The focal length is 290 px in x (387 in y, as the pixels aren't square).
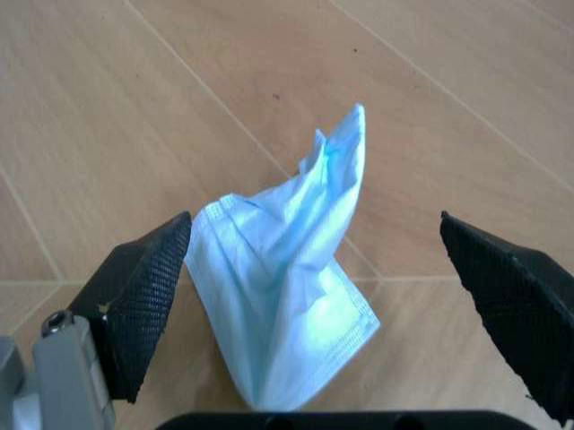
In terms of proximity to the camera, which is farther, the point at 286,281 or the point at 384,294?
the point at 384,294

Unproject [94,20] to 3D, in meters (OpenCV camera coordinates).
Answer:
(-0.193, -0.150, 0.290)

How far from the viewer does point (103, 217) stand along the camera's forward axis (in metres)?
0.22

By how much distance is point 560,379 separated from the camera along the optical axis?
7.2cm

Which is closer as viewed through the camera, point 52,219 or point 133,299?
point 133,299

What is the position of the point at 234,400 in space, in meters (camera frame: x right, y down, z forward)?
(-0.031, 0.086, 0.178)

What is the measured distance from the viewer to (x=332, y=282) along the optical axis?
0.631 feet

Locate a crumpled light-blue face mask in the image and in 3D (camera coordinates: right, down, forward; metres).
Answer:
(287,287), at (0.002, 0.030, 0.164)

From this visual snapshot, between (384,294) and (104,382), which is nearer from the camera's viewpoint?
(104,382)

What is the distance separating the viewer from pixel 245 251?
18.7 cm

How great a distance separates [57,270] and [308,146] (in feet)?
0.66

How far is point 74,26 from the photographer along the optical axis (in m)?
0.29

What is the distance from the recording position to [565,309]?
70 millimetres

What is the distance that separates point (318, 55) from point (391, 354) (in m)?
0.21

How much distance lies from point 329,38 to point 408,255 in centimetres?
18.2

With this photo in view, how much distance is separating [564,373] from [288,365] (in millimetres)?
122

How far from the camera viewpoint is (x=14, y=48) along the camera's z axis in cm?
27.3

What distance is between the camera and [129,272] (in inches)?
3.19
